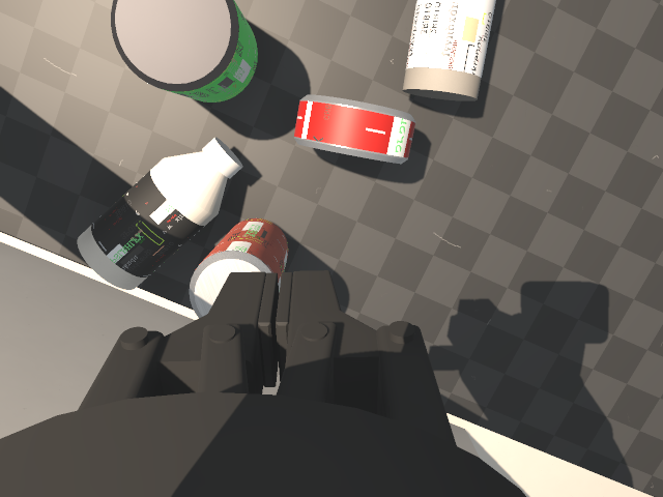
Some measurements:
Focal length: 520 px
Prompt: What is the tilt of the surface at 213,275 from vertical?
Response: around 90 degrees

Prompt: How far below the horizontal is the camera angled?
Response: around 78 degrees

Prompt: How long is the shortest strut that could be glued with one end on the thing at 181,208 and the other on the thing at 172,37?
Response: around 2.7cm

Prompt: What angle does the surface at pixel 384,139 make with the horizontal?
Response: around 26 degrees

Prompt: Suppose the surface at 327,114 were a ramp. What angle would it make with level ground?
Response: around 31 degrees

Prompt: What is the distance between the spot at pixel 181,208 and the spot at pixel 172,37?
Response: around 12.0cm

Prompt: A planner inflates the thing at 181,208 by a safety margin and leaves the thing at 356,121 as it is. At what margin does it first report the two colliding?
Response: around 4.6cm

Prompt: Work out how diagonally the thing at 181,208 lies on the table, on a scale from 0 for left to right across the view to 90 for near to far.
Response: around 41 degrees

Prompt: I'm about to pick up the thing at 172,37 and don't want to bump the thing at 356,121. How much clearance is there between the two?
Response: around 4.3cm

